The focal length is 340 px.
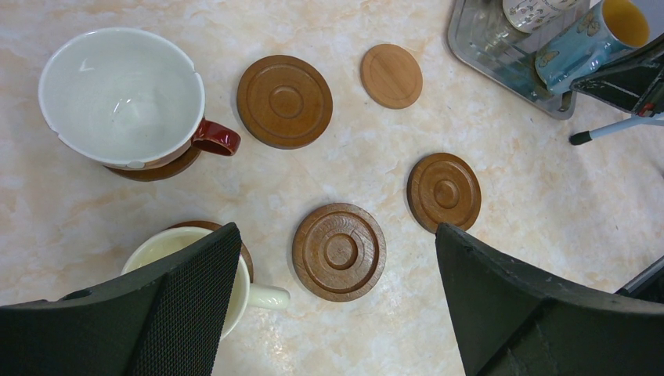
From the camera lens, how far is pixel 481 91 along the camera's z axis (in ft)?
1.649

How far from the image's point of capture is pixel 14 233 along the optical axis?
0.957 feet

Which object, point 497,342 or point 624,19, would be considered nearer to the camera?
point 497,342

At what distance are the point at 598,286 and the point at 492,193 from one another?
0.241 m

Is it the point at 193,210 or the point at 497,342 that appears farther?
the point at 193,210

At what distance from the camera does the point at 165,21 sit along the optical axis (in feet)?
1.193

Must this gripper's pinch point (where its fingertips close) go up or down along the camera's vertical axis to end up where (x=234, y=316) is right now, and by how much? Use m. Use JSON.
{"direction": "down", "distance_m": 0.078}

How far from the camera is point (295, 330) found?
1.175ft

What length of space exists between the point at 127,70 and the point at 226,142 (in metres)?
0.113

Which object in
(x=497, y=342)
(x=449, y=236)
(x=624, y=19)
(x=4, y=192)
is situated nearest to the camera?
(x=497, y=342)

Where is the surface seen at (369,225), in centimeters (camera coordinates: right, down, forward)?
(3.7, 4.3, 39.7)

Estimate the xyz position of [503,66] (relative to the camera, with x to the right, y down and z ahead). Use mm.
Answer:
(259, -190, 523)

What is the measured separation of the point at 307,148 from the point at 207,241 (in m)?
0.286

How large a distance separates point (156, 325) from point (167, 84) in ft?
0.942

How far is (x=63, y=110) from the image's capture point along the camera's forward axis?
25.4cm

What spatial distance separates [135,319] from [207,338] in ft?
0.147

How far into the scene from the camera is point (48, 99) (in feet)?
0.792

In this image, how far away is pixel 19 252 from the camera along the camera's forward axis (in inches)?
11.44

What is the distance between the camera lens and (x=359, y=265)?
38.6cm

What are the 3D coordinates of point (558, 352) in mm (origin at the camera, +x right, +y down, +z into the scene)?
(44, 33, 66)

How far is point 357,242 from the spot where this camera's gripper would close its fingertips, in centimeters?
24.5

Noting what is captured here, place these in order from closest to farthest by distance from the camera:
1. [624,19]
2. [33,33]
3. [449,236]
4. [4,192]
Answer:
[449,236], [4,192], [33,33], [624,19]

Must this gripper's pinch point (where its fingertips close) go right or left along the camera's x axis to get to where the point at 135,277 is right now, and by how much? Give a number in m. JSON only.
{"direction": "left", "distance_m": 0.053}

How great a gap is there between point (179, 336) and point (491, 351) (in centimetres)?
8.7

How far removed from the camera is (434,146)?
0.457m

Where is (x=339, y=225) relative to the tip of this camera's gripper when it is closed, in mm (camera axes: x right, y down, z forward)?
(2, 24, 235)

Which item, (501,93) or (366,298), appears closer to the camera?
(366,298)
